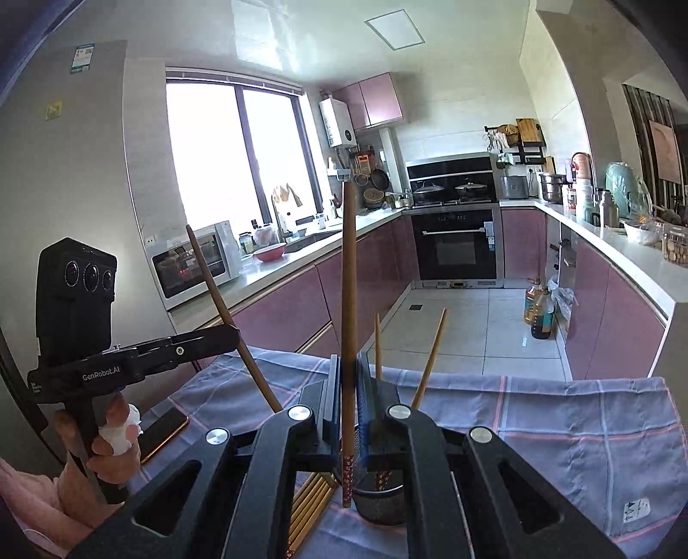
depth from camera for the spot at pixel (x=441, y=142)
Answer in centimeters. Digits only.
226
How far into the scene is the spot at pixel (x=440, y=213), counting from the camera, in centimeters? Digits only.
211
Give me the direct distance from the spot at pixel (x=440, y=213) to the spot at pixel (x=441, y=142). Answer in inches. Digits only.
35
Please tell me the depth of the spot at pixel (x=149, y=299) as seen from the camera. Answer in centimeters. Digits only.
52
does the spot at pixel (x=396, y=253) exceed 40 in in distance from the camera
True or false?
True.
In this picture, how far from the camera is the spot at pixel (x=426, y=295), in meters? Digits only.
2.37
